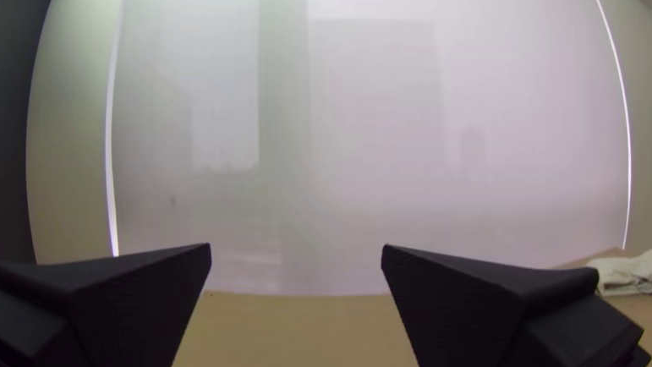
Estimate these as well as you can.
How far is the spot at pixel column 341, row 366 from where the picture was taken?

About 33.9 cm

Would you say the spot at pixel column 378, row 301 sits under 27 cm away from the camera?

No

Distance to the spot at pixel column 329, row 256 exceeds distance to the spot at pixel column 210, row 364 by how much?

About 36.2 cm

What's the spatial distance between the spot at pixel column 406, row 134 and the spot at pixel column 378, row 301?

About 38.2 cm

Looking at this photo, what's the depth of the spot at pixel column 406, row 134?

About 67.5 cm

How far is the spot at pixel column 291, row 251 from where the picture was taken?

About 68.4 cm

Depth of the spot at pixel column 230, row 286 from the viewer?

About 68.7 cm

